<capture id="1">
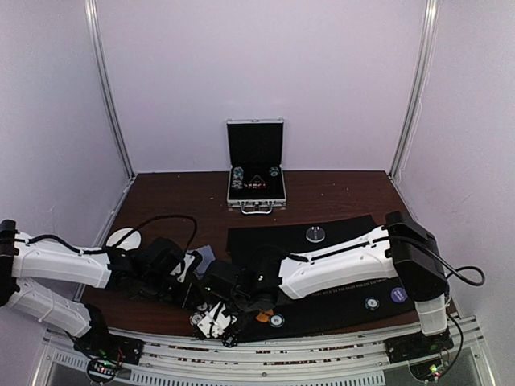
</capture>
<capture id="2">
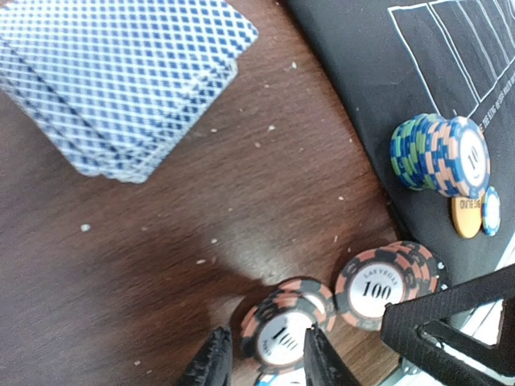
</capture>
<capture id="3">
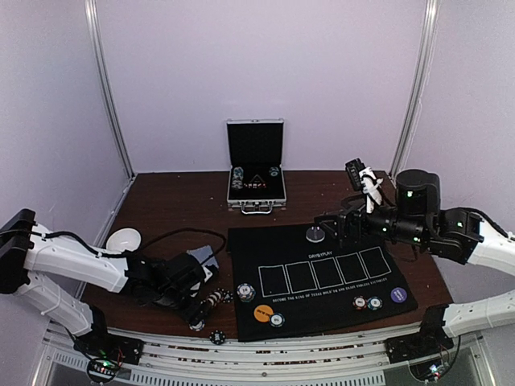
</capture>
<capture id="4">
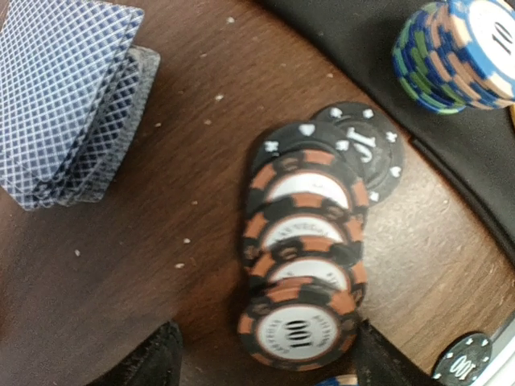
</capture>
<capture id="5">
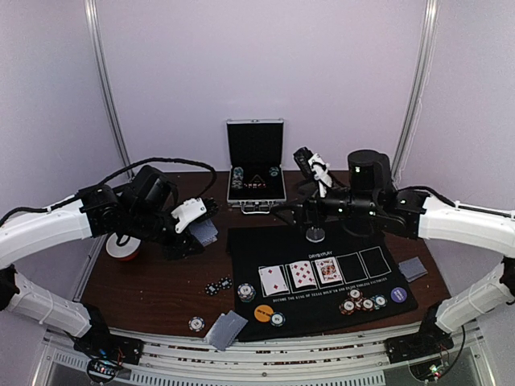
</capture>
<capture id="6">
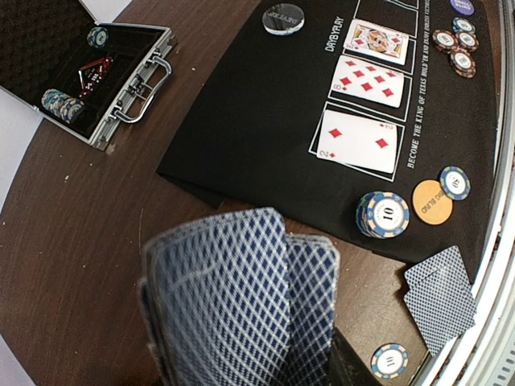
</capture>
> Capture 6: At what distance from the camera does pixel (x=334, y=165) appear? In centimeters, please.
27.4 centimeters
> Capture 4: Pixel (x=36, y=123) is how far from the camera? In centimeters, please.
6.4 centimeters
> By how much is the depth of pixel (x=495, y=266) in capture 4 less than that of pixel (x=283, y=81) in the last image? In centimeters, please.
21.5 centimeters
